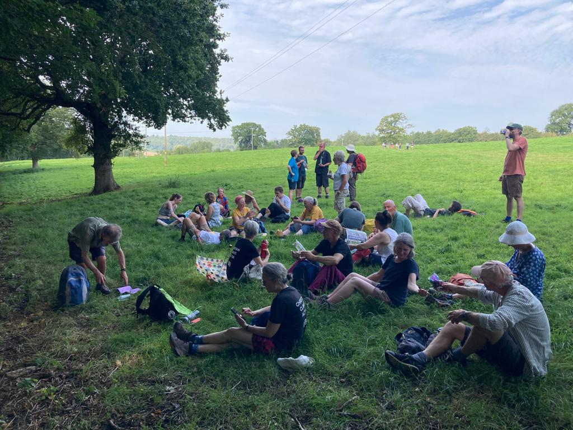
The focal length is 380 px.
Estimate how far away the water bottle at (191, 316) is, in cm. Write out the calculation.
Edge pixels: (180, 320), (199, 311)
True span: about 29.9 cm
Span in pixels = sqrt((199 - 180)^2 + (320 - 311)^2) = 21 px
Distance from the camera = focal length * true span / span in pixels = 380 * 29.9 / 21 = 541.0 cm
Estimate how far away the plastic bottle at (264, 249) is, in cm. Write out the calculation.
Edge pixels: (264, 239), (264, 259)
True span: about 36.4 cm
Span in pixels = 259 - 239 = 20 px
Distance from the camera = focal length * true span / span in pixels = 380 * 36.4 / 20 = 691.6 cm
